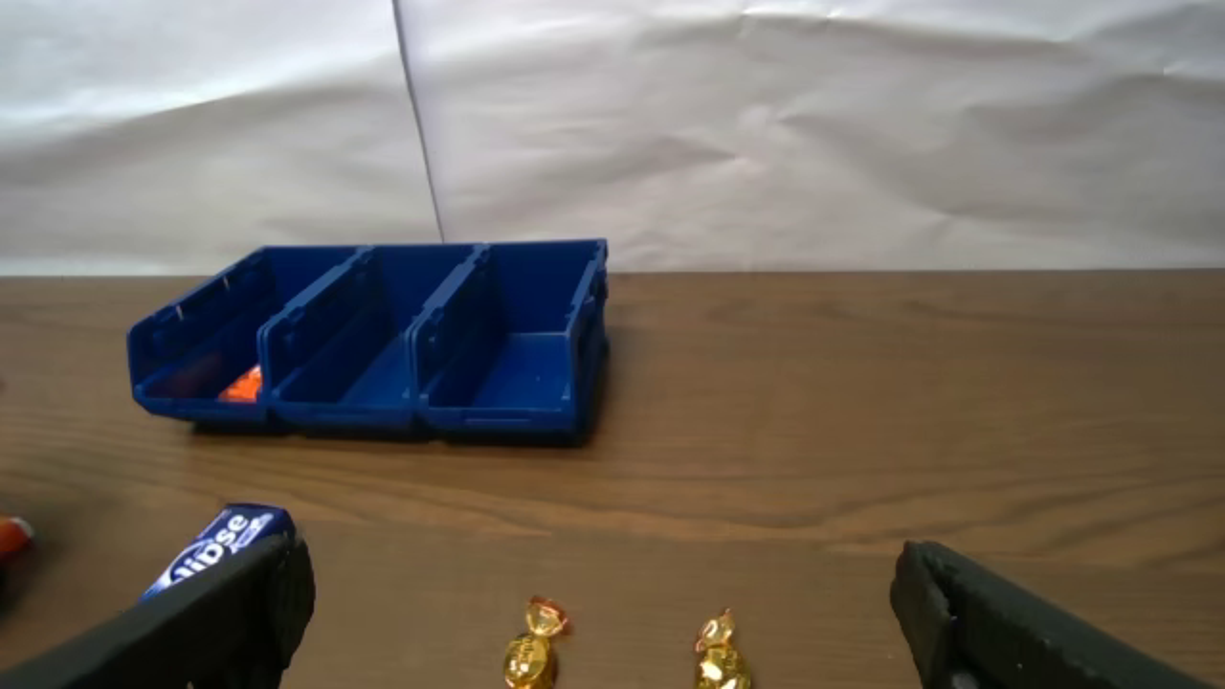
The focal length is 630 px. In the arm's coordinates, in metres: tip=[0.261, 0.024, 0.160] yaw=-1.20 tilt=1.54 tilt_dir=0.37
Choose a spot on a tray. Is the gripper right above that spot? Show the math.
Tray: pixel (517, 355)
Going straight down, the gripper lands: below the picture
Offset right in the picture: about -0.091 m
Offset up in the picture: about 0.351 m
Picture right, in the arm's axes = (cos(yaw), sin(yaw)) = (cos(-1.20), sin(-1.20)) = (0.362, -0.932)
Picture up, in the arm's axes = (-sin(yaw), cos(yaw)) = (0.932, 0.362)
Move = offset right * picture right + offset up * picture up = -0.091 * (0.362, -0.932) + 0.351 * (0.932, 0.362) = (0.294, 0.212) m
Goal = tip + move = (0.261, 0.024) + (0.294, 0.212) = (0.555, 0.236) m
Length of the move = sqrt(0.294^2 + 0.212^2) = 0.362 m
Lined up (within 0.02 m)? 0.362 >= 0.02, so no
